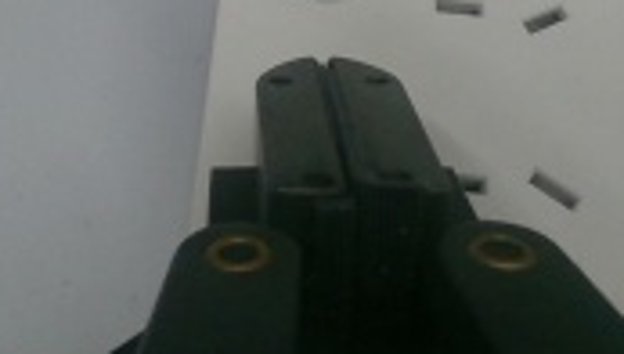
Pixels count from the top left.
The estimated depth of point (369, 92) from the camera is 8.9 cm.
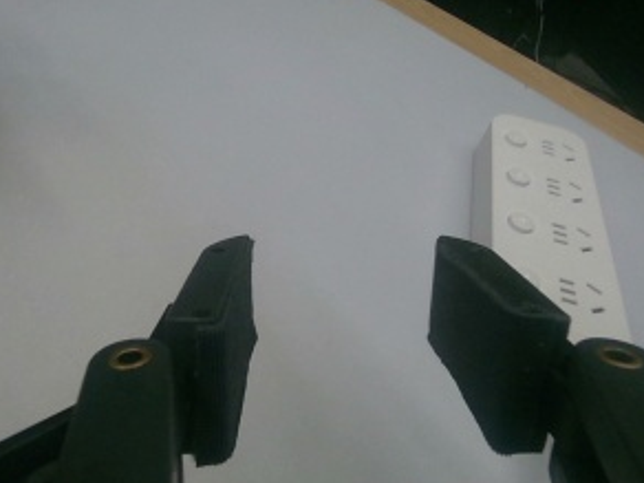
The estimated depth of point (473, 360) from the camera is 8.6 cm.
